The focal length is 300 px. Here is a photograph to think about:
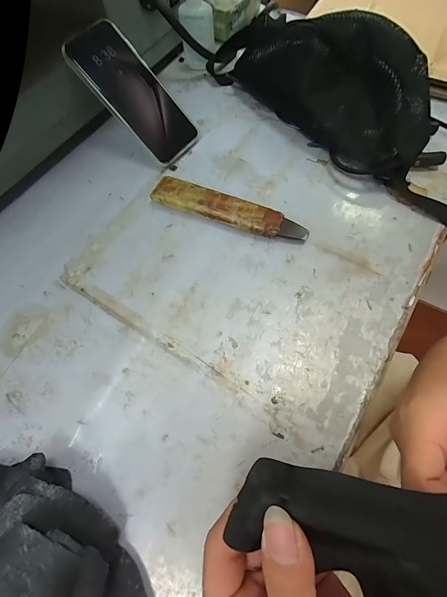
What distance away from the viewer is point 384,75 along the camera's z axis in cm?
32.8

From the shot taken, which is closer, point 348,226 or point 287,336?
point 287,336

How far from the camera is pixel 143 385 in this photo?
0.931 ft

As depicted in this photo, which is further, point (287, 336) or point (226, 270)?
point (226, 270)

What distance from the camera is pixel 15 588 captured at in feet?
0.598

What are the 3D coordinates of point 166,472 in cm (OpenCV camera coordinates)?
(-4.9, 14.8, 25.5)

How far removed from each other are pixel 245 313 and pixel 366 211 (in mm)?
189

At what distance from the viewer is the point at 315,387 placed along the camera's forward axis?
0.903ft

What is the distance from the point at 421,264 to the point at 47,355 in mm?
396

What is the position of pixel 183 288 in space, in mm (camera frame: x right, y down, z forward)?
(-44, -10, 322)

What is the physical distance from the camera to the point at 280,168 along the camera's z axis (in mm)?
384

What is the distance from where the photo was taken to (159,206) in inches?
14.45

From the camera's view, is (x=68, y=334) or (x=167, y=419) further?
(x=68, y=334)

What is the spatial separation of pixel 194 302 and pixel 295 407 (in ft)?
0.467

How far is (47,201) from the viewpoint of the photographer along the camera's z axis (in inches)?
14.64

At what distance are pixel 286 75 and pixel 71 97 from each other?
0.274 metres

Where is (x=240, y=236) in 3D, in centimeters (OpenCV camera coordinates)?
(2.0, -7.2, 34.5)

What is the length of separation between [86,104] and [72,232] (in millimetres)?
164

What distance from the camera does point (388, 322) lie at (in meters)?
0.296

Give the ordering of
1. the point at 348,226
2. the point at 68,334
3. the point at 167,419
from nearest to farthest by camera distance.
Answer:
1. the point at 167,419
2. the point at 68,334
3. the point at 348,226

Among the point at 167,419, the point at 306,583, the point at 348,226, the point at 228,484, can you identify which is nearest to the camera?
the point at 306,583

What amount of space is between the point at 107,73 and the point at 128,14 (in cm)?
10.6

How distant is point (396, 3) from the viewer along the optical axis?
56.5cm
